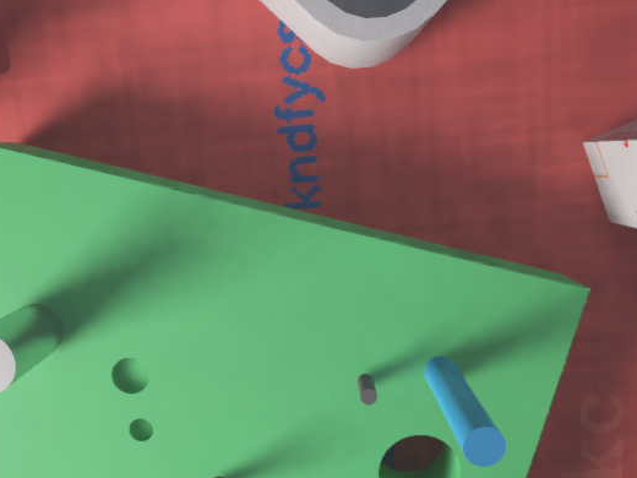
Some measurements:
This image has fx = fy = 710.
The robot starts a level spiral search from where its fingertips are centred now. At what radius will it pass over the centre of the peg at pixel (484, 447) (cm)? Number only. 5.4
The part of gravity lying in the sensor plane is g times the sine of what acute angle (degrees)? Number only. 7
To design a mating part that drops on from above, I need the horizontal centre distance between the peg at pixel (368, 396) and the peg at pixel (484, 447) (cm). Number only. 2.3
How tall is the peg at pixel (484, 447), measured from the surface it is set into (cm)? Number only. 5.8
